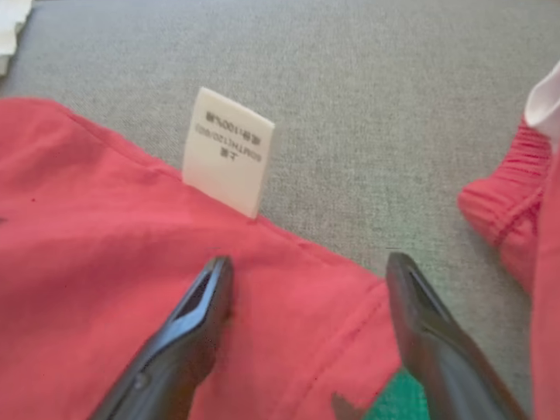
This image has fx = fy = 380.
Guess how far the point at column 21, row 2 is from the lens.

25.6 cm

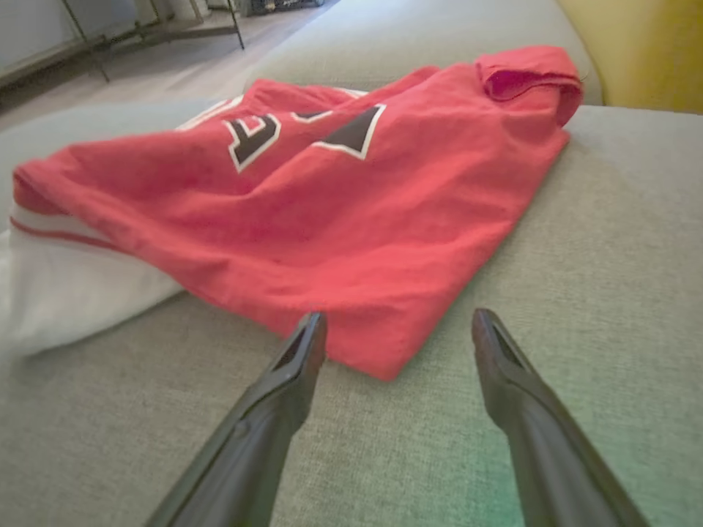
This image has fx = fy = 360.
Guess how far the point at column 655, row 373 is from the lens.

11.8 cm

